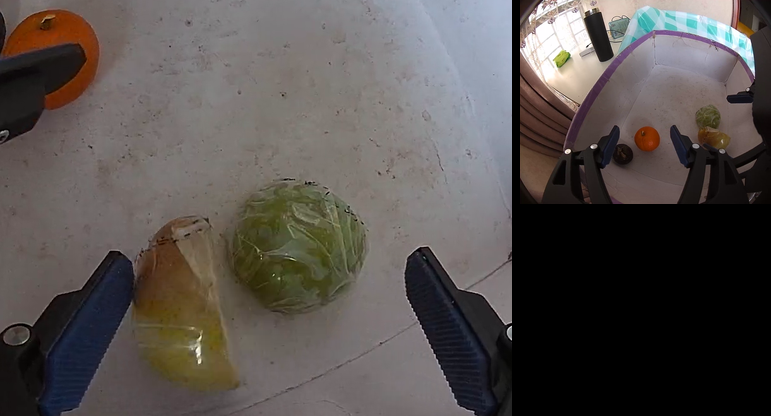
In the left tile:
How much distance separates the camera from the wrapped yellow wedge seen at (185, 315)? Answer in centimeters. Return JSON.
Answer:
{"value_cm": 10.9}
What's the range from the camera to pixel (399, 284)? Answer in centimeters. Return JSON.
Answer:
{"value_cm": 19.0}
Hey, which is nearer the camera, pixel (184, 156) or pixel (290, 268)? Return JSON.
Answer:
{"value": "pixel (290, 268)"}
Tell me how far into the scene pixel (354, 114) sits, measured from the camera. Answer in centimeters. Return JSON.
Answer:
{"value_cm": 19.5}
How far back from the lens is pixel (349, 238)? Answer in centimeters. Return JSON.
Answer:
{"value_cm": 15.3}
